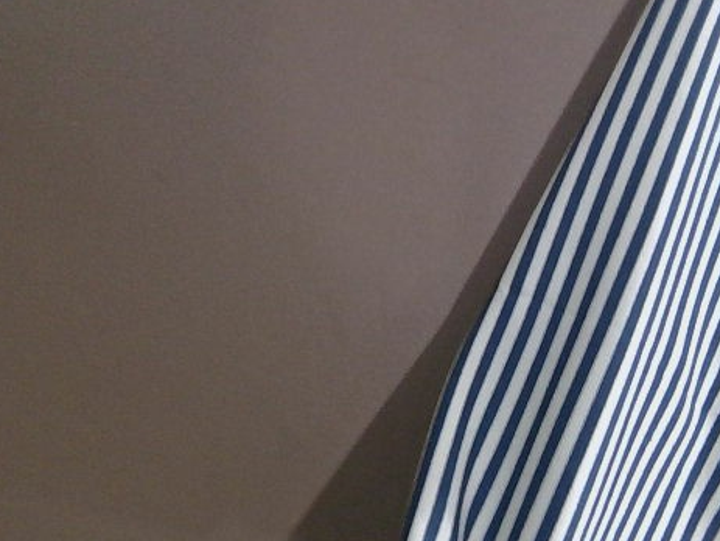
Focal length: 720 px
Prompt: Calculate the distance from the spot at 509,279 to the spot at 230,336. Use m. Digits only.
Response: 0.076

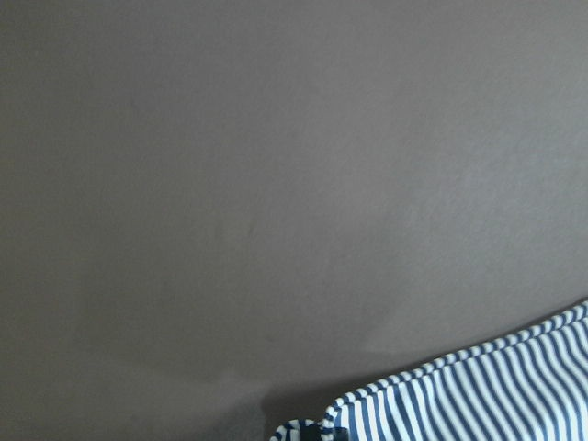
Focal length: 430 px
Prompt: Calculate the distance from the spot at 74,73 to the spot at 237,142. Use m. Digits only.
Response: 0.070

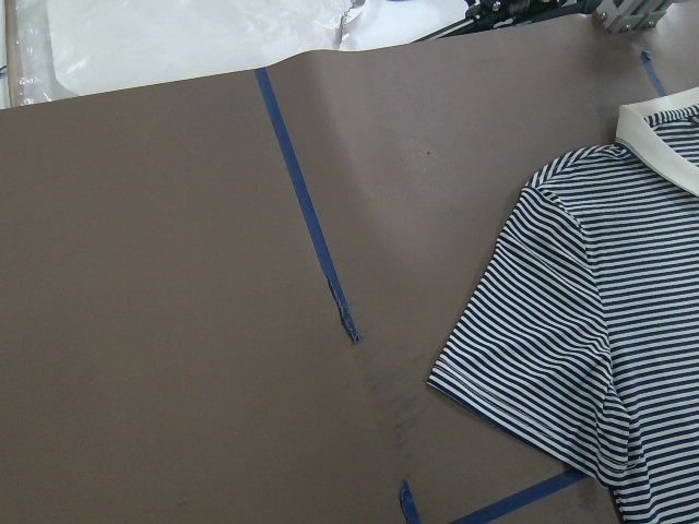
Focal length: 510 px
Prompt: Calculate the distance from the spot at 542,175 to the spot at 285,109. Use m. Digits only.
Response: 0.239

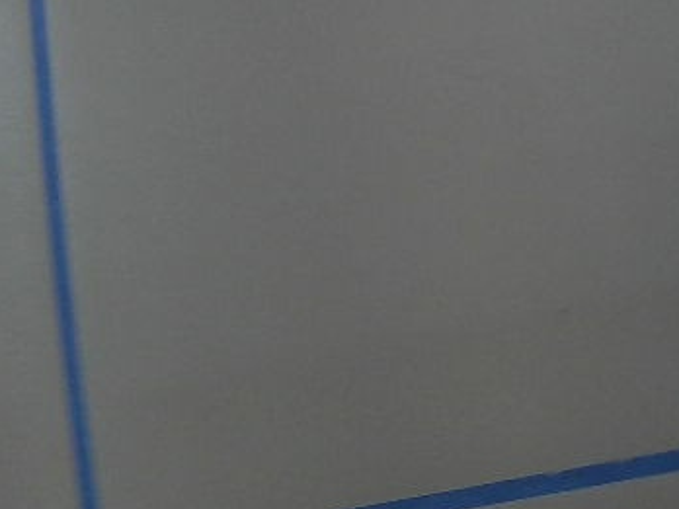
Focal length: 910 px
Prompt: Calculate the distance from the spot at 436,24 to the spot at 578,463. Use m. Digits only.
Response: 0.242

